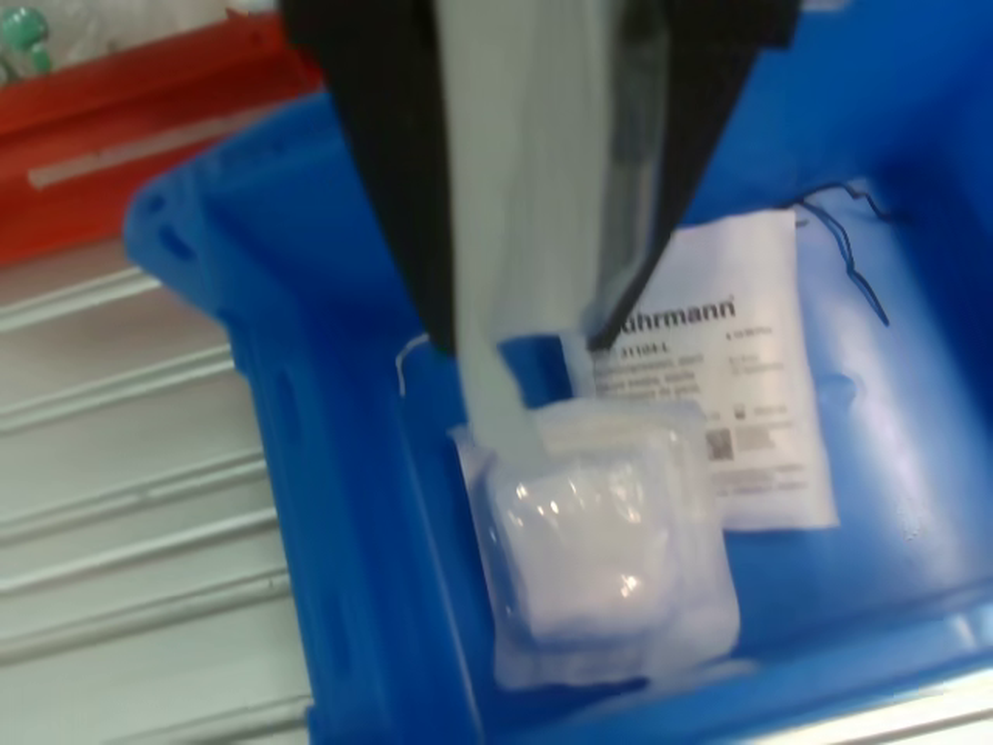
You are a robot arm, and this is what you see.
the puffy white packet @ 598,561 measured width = 6.7 cm
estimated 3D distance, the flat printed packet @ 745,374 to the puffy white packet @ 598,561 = 6.6 cm
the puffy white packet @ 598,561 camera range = 24.3 cm
